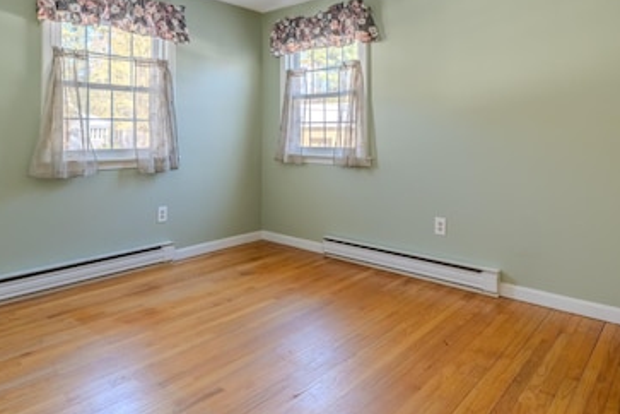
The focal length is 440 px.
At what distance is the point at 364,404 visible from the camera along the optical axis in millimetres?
1939

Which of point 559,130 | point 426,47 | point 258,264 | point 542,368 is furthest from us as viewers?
point 258,264

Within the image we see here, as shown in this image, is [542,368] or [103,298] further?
[103,298]

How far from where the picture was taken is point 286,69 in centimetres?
417

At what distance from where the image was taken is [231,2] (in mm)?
3964

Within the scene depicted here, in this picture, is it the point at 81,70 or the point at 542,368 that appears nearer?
the point at 542,368

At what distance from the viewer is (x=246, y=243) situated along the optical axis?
448 centimetres

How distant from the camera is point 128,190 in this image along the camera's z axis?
352 centimetres

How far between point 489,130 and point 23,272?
3300 millimetres

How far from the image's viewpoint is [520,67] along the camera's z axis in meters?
2.82

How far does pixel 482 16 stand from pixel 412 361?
229 centimetres

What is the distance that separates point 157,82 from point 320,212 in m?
1.83

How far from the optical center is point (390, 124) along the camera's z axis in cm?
353

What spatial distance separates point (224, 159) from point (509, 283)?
8.65 ft

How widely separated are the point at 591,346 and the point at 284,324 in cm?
165

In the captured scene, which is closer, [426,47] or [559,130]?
[559,130]

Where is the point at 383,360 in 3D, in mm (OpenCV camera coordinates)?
(364, 738, 2291)

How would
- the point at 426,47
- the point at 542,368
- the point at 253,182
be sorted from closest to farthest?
the point at 542,368
the point at 426,47
the point at 253,182

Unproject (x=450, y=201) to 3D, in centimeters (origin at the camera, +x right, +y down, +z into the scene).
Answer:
(104, -6, 329)

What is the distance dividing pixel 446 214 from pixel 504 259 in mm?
495

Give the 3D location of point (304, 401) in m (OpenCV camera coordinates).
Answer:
(-0.02, 0.80, 1.96)

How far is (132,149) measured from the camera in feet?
11.5

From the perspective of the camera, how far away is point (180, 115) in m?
3.77
